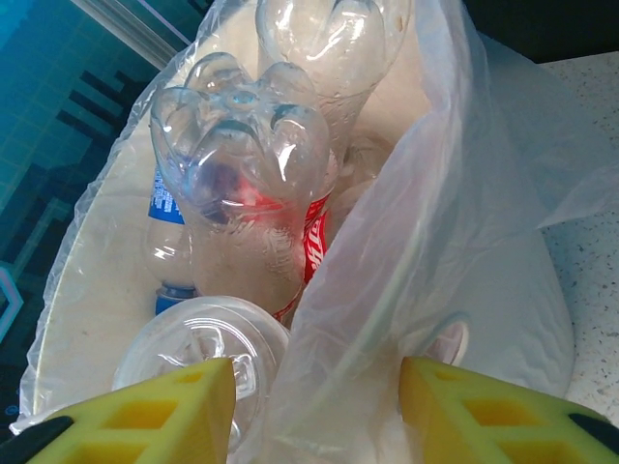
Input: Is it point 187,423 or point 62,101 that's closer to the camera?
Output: Looks like point 187,423.
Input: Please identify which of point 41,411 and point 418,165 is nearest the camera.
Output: I'd say point 418,165.
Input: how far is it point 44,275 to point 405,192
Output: roughly 79.9 centimeters
